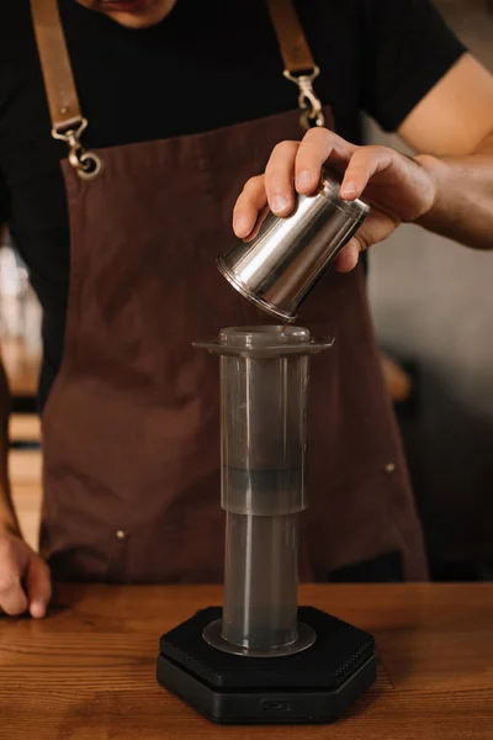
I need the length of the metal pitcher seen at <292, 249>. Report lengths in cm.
It measures roughly 10.7cm.
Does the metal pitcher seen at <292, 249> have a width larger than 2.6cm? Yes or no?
yes
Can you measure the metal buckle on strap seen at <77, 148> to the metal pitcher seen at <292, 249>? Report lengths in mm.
About 360mm.
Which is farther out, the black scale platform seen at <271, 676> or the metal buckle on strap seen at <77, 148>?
It would be the metal buckle on strap.
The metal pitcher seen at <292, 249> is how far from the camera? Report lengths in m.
I'd estimate 0.922m.
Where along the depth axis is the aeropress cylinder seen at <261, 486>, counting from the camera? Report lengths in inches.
Close to 36.9in.
